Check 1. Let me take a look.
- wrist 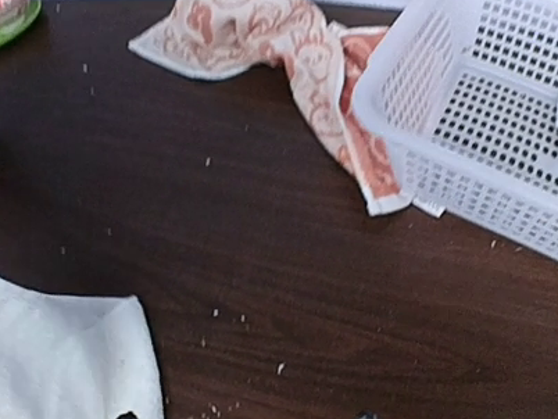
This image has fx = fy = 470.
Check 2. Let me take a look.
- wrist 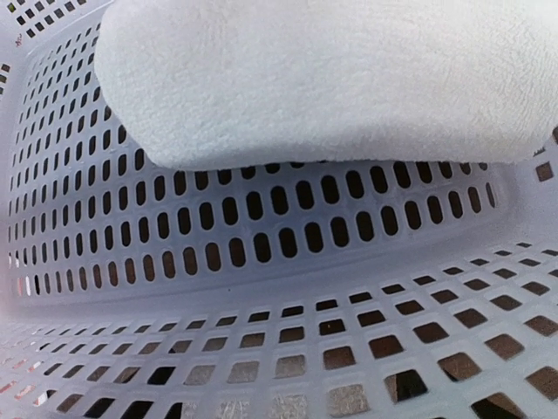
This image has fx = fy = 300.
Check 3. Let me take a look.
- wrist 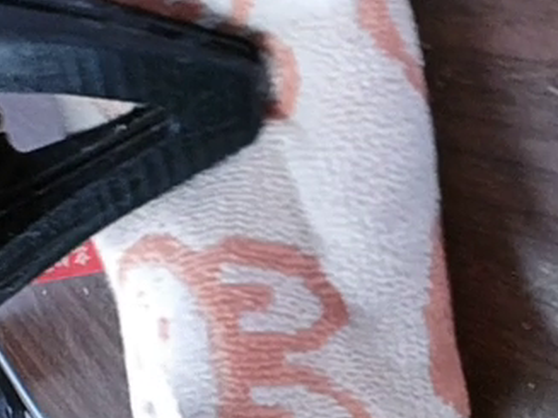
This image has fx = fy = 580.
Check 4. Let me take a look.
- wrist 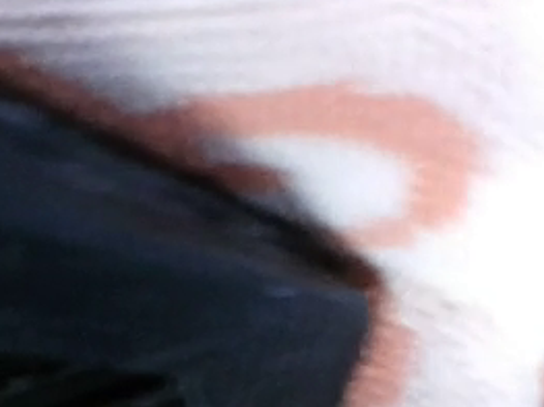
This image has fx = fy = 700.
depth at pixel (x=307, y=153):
6 cm.
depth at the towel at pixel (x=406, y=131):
6 cm.
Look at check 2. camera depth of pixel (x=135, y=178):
15 cm.
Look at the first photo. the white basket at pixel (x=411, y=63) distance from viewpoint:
37 cm.
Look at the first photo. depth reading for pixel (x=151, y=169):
44 cm.
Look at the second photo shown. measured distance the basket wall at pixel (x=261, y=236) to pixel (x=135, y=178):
8 cm.
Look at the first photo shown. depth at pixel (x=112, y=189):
43 cm.
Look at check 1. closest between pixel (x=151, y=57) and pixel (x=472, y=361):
Pixel (x=472, y=361).
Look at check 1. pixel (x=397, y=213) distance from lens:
39 cm.
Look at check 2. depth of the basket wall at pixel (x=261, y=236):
14 cm.
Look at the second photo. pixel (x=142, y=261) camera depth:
14 cm.
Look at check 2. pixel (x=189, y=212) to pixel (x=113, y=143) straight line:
7 cm.
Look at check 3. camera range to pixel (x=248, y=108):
9 cm.
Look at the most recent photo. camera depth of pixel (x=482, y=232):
6 cm.
